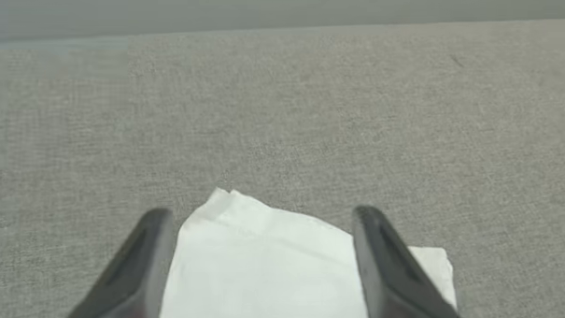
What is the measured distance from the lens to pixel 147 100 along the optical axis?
25.9cm

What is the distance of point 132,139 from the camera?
23.9 cm

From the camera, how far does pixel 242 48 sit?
31.2 centimetres

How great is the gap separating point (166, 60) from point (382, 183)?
0.503ft

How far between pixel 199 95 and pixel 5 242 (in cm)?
13.2

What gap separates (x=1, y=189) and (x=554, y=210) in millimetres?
297

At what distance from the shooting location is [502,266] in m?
0.24

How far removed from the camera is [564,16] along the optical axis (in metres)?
0.67

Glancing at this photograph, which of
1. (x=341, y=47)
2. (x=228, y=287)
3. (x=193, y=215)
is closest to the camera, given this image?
(x=228, y=287)

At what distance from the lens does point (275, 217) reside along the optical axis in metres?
0.22

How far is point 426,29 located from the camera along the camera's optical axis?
377 millimetres

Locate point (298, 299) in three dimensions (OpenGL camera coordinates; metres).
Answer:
(0.007, -0.062, -0.200)

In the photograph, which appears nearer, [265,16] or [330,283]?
[330,283]

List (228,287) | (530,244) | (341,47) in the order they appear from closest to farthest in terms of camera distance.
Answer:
(228,287) < (530,244) < (341,47)

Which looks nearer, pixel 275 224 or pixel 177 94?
pixel 275 224

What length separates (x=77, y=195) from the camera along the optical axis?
8.35 inches

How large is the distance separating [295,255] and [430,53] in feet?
0.68

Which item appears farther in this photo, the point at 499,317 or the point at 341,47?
the point at 341,47

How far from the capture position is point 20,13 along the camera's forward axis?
484 mm

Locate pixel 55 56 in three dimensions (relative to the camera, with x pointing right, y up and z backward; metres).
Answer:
(-0.139, 0.063, -0.271)

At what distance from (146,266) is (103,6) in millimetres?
487

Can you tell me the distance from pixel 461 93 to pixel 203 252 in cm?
21.3

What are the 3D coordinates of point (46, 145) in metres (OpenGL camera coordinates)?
(-0.122, 0.008, -0.226)
